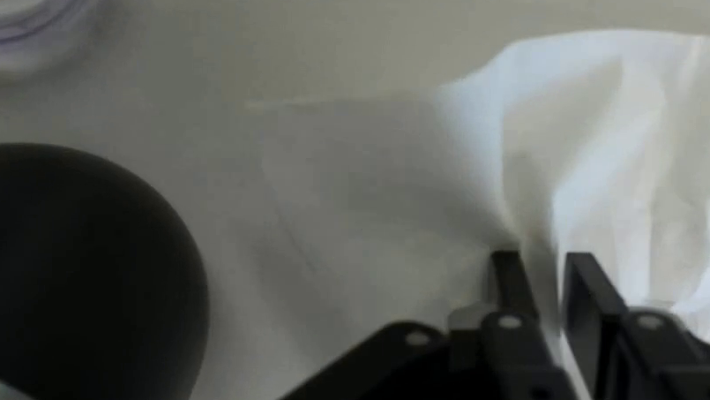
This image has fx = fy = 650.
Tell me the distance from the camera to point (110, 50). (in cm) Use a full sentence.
From the lens, point (110, 50) is about 19.1 cm away.
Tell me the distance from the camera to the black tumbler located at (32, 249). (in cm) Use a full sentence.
From the lens, the black tumbler located at (32, 249) is about 14.2 cm away.
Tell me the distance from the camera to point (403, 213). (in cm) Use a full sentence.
From the lens, point (403, 213) is about 17.0 cm away.
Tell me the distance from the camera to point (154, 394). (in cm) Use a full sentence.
From the lens, point (154, 394) is about 13.8 cm away.
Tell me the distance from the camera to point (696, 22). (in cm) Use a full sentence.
From the lens, point (696, 22) is about 19.3 cm away.
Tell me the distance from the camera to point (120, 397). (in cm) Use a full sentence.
From the lens, point (120, 397) is about 12.6 cm away.
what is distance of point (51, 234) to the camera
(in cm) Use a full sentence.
From where the picture was taken, point (51, 234) is about 15.0 cm away.
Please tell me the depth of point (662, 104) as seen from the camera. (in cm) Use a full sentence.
The distance from the camera to point (662, 104) is 17.7 cm.
